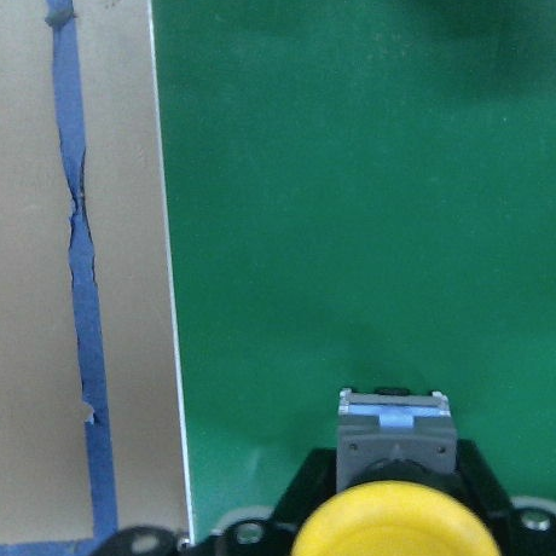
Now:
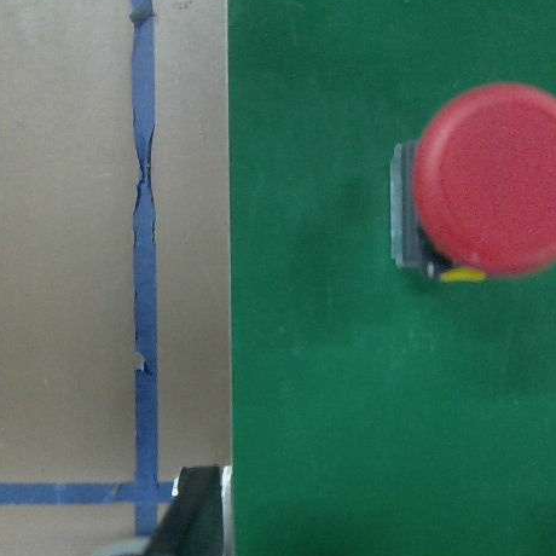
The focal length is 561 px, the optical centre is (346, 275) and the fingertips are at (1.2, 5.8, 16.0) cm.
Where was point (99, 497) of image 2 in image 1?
[56, 555]
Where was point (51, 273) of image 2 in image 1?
out of view
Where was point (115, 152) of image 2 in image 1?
[41, 181]
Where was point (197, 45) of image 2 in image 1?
[129, 51]
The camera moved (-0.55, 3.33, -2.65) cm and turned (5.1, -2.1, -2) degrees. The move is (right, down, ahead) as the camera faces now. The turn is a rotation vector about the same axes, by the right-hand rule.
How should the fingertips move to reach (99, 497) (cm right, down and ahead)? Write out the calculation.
In image 1: (56, 555)
Lens distortion: small
Corrected for the turn = (56, 555) rotated by (-5.1, 2.1, 2) degrees = (57, 604)
Parallax in y = 604 - 497 = 107 px
Pixels from centre = 604 - 275 = 329 px
Depth = (focal length × move down - pixels from centre × move ahead) / parallax = (561 × 3.33 - 329 × (-2.65)) / 107 = (1868.13 - (-871.85)) / 107 = 2739.98 / 107 = 25.6 cm
Right of the camera = (x - centre x) × depth / focal length = (99 - 346) × 25.6 / 561 = -11.3 cm
Down from the camera = (y - centre y) × depth / focal length = (497 - 275) × 25.6 / 561 = 10.1 cm
From the fingertips = (right, down, depth) - fingertips = (-11.3, 10.1, 25.6) - (1.2, 5.8, 16.0) = (-12.5, 4.3, 9.6) cm
Would the fingertips close on that exact spot? no
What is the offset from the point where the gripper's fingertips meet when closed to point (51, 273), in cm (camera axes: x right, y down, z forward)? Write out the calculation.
In image 1: out of view, so can't triangulate
Estimated depth ≈ 24.9 cm
Right of the camera = (x - centre x) × depth / focal length = (51 - 346) × 24.9 / 561 = -13.1 cm
Down from the camera = (y - centre y) × depth / focal length = (273 - 275) × 24.9 / 561 = -0.1 cm
From the fingertips = (right, down, depth) - fingertips = (-13.1, -0.1, 24.9) - (1.2, 5.8, 16.0) = (-14.3, -5.9, 8.9) cm
Would the fingertips close on that exact spot? no
